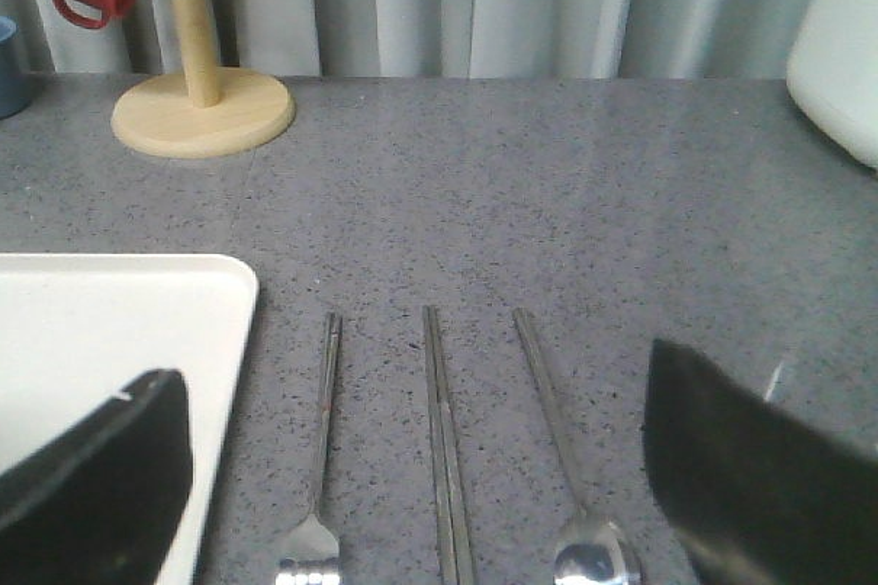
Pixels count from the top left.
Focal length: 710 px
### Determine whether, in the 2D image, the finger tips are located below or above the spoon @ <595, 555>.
above

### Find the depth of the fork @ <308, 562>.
29.9cm

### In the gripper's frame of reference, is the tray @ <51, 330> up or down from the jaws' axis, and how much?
down by 12.8cm

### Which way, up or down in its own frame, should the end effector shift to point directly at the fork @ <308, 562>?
down

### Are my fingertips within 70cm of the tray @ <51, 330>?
yes

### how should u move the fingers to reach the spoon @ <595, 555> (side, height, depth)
right by 7.5cm, down by 17.0cm, forward by 14.0cm

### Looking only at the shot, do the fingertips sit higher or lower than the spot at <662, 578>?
higher

